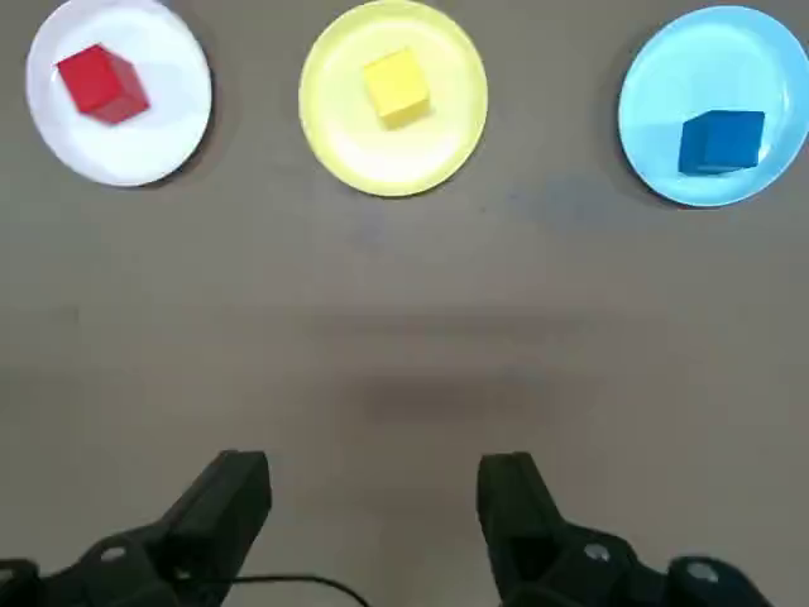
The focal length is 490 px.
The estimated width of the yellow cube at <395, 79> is 52 mm.
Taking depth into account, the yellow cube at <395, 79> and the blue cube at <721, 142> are 307 mm apart.
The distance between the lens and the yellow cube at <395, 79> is 443 mm.
